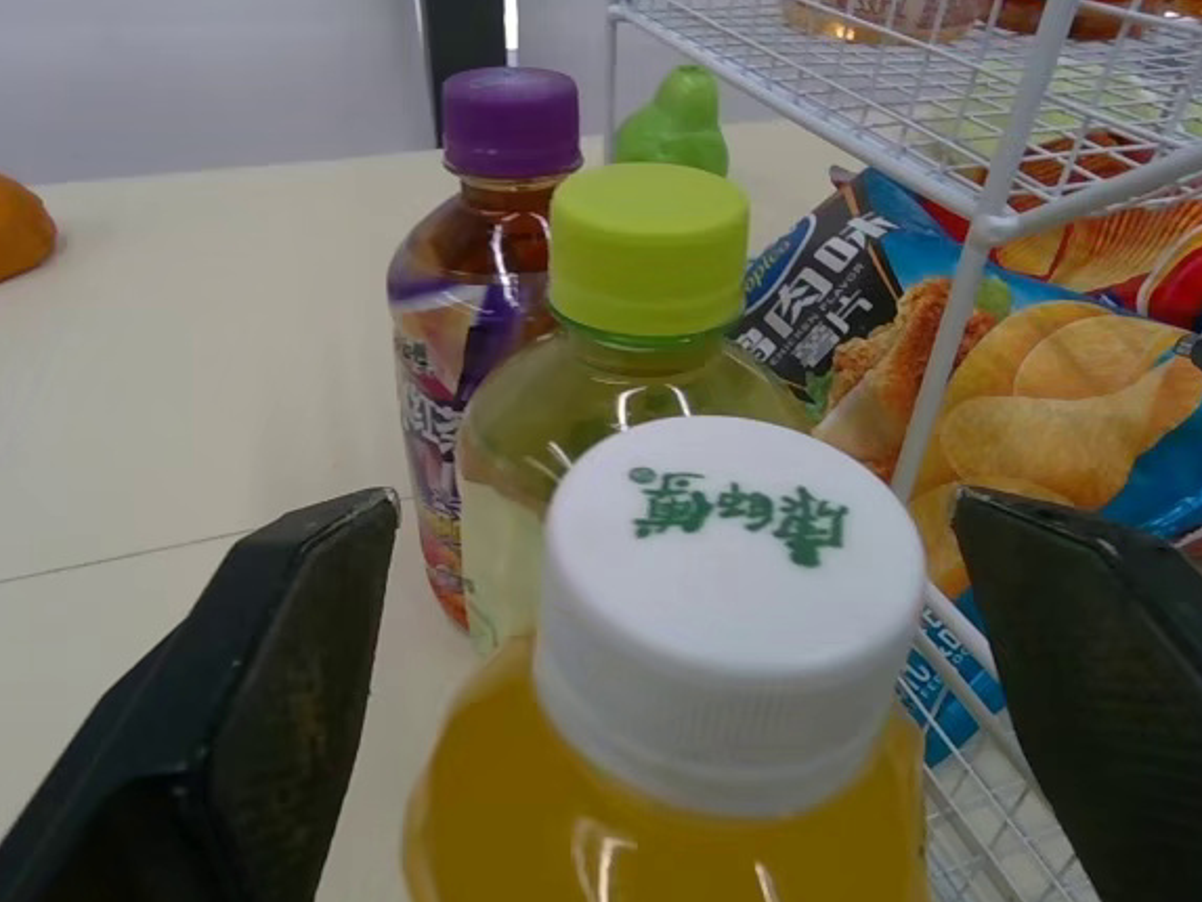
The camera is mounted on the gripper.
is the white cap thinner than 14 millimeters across no
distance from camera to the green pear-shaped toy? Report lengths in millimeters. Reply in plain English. Roughly 486 millimeters from the viewpoint.
